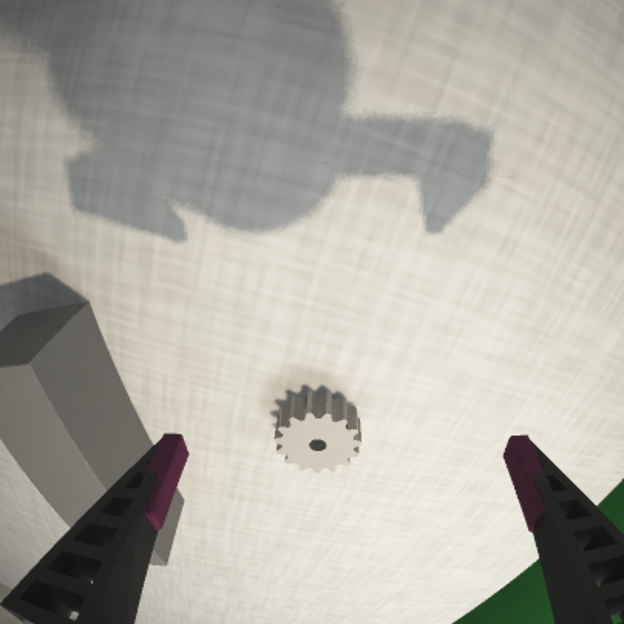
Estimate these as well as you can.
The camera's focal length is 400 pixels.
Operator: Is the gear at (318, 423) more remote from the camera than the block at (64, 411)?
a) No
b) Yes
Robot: b)
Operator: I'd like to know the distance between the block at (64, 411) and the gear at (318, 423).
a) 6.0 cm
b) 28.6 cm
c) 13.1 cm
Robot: c)
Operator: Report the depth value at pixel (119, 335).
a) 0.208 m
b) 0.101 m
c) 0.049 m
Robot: a)
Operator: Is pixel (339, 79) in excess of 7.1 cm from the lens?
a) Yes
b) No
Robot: a)
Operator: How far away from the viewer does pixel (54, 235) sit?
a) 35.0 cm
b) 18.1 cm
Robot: b)
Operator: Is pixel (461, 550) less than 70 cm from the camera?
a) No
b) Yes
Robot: b)
